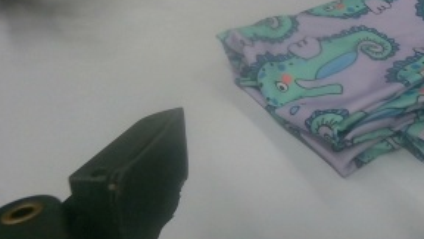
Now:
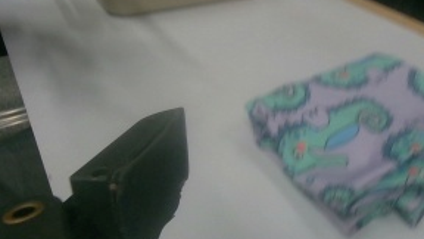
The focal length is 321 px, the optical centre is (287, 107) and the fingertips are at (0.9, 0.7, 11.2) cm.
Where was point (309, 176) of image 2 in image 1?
[294, 106]
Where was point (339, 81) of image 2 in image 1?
[333, 13]
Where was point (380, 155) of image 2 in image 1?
[383, 81]
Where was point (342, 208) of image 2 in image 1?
[333, 134]
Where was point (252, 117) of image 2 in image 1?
[226, 46]
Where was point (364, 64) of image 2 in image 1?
out of view
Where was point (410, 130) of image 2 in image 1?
[420, 55]
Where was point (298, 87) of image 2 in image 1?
[283, 20]
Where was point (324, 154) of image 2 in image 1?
[314, 84]
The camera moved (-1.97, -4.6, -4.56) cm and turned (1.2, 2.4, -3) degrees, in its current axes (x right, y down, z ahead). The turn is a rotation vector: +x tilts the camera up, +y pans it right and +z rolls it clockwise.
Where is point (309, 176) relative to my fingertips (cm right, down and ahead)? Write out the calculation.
In image 1: (294, 106)
Lens distortion: small
Corrected for the turn = (294, 106) rotated by (-1.2, -2.4, 3) degrees = (280, 113)
Shift in y = 113 − 176 = -63 px
Pixels from centre = 113 − 107 = 6 px
Depth = (focal length × move down − pixels from centre × move ahead) / shift = (321 × (-4.6) − 6 × (-4.56)) / (-63) = (-1476.6 − (-27.36)) / (-63) = -1449.24 / (-63) = 23.0 cm
Right of the camera = (x − centre x) × depth / focal length = (309 − 287) × 23.0 / 321 = 1.6 cm
Down from the camera = (y − centre y) × depth / focal length = (176 − 107) × 23.0 / 321 = 4.9 cm
From the fingertips = (right, down, depth) − fingertips = (1.6, 4.9, 23.0) − (0.9, 0.7, 11.2) = (0.7, 4.2, 11.8) cm
Would closing now pinch that exact spot? no
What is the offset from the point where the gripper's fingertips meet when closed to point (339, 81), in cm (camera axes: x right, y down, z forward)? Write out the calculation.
In image 1: (333, 13)
Lens distortion: small
Corrected for the turn = (333, 13) rotated by (-1.2, -2.4, 3) degrees = (324, 23)
Shift in y = 23 − 81 = -58 px
Pixels from centre = 23 − 107 = -84 px
Depth = (focal length × move down − pixels from centre × move ahead) / shift = (321 × (-4.6) − (-84) × (-4.56)) / (-58) = (-1476.6 − 383.04) / (-58) = -1859.64 / (-58) = 32.1 cm
Right of the camera = (x − centre x) × depth / focal length = (339 − 287) × 32.1 / 321 = 5.2 cm
Down from the camera = (y − centre y) × depth / focal length = (81 − 107) × 32.1 / 321 = -2.6 cm
From the fingertips = (right, down, depth) − fingertips = (5.2, -2.6, 32.1) − (0.9, 0.7, 11.2) = (4.3, -3.3, 20.9) cm
Would closing now pinch that exact spot? no
